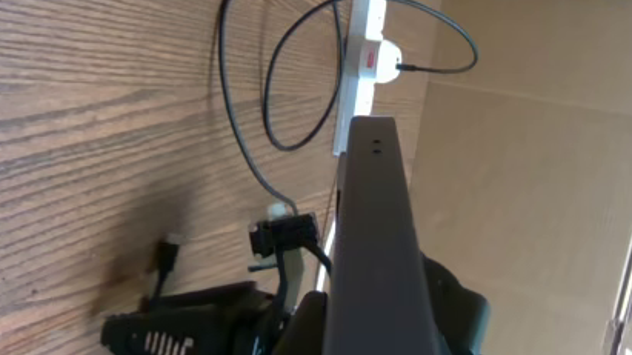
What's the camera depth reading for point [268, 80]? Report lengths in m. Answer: 0.451 m
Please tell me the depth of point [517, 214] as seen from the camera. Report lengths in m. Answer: 0.970 m
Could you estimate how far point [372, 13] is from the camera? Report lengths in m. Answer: 0.593 m
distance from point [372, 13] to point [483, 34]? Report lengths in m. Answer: 0.450 m
